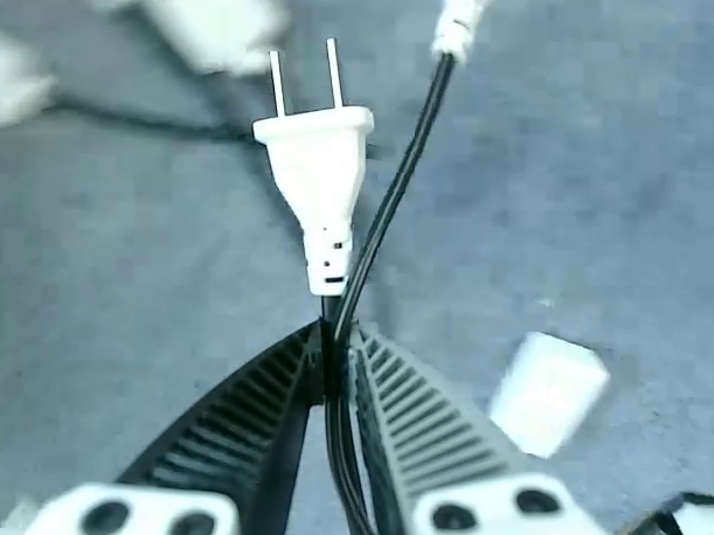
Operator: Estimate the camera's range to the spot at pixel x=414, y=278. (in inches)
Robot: 8.6 in, roughly.
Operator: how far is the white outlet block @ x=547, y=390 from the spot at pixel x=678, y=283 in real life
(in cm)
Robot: About 6.5 cm.
